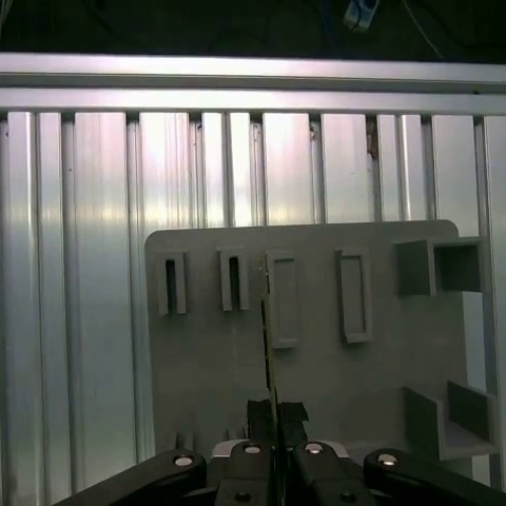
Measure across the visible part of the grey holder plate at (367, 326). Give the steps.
Physical span ≈ 20.4 cm
Opposite edges: (151, 350), (463, 339)
Span in pixels = √((463 − 151)² + (350 − 339)²) = 312 px
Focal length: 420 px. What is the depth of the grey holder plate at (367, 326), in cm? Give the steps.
Depth = focal length × physical span ÷ span in pixels = 420 × 20.4 ÷ 312 = 27.5 cm
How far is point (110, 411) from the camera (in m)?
0.257
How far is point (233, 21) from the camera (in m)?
1.086
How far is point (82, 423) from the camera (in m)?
0.255
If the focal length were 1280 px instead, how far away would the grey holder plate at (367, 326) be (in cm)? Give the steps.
Depth = focal length × physical span ÷ span in pixels = 1280 × 20.4 ÷ 312 = 83.7 cm
